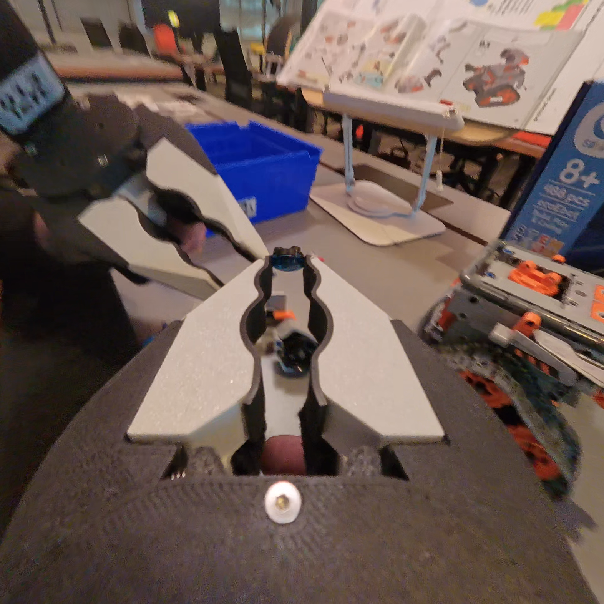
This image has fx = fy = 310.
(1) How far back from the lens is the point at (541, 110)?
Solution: The depth is 34.9cm.
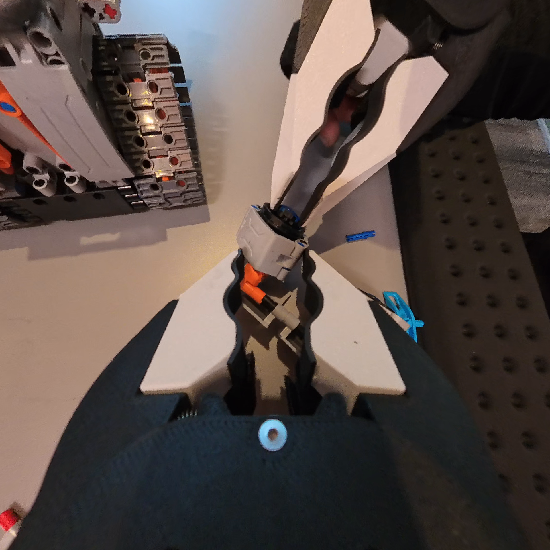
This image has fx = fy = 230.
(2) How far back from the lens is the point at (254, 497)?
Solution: The depth is 4.1cm.
